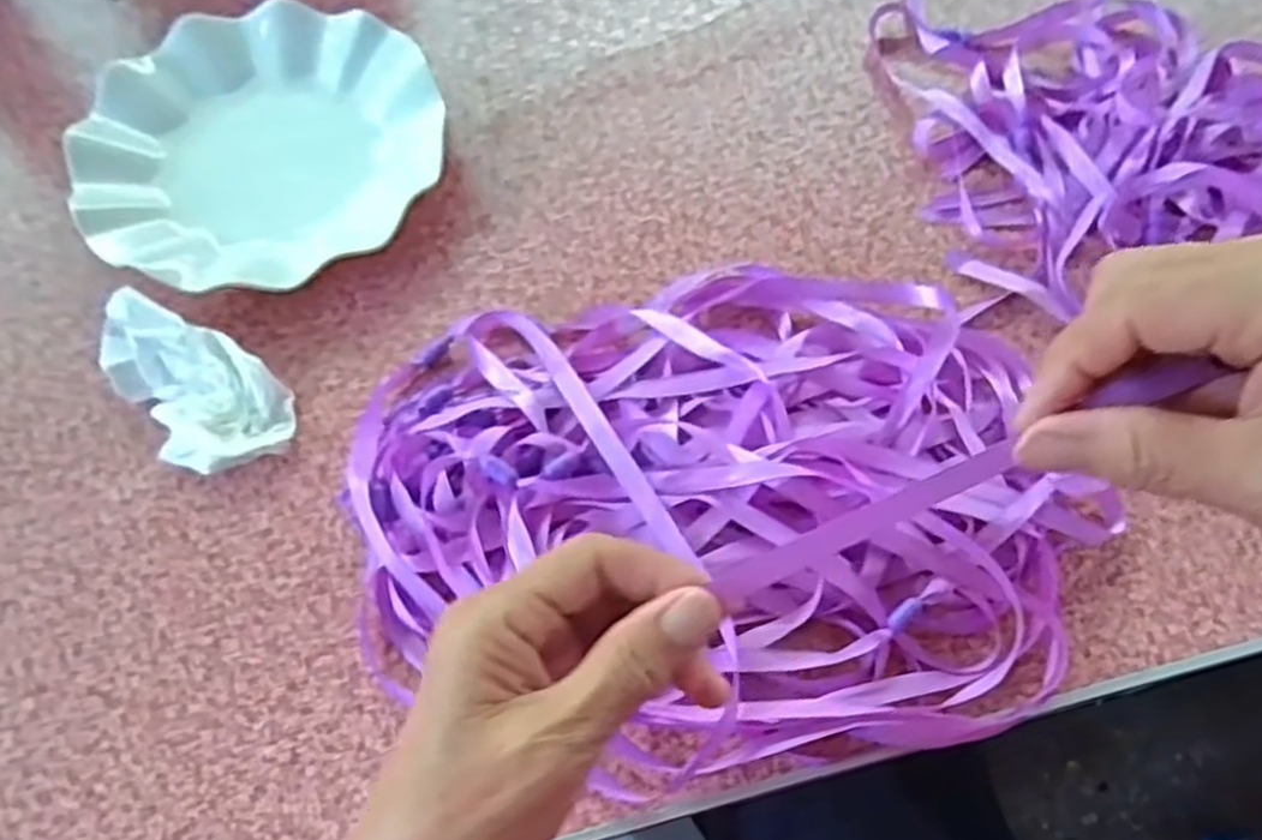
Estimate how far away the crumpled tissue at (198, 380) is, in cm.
42.3
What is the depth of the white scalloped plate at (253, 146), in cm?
47.5
